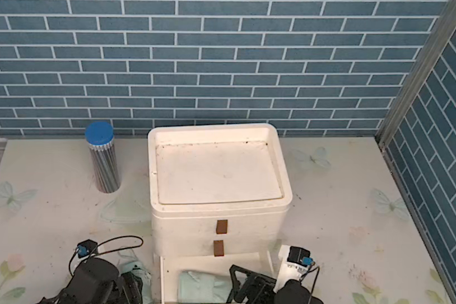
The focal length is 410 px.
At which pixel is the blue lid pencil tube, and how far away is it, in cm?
(99, 135), 96.1 cm
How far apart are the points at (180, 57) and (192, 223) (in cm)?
47.2
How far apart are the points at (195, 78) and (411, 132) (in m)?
0.62
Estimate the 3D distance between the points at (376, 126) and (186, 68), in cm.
62.6
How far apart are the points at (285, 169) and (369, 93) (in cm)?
52.3
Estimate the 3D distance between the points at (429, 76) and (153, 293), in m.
0.89
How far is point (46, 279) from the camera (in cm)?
96.2
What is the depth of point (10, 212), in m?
1.07
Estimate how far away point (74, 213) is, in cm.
106.8
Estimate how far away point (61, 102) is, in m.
1.18
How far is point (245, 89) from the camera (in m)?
1.14
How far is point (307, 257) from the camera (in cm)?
74.2
